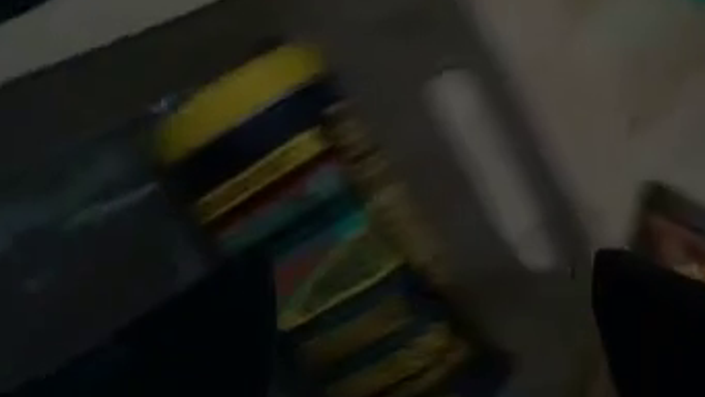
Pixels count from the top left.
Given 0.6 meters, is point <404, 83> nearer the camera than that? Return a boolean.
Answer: true
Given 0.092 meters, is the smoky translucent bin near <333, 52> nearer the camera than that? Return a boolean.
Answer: false
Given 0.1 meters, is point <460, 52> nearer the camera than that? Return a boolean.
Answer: false
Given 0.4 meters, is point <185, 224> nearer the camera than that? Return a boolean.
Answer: true
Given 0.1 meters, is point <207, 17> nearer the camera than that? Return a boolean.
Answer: false
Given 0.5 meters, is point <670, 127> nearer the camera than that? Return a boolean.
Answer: true
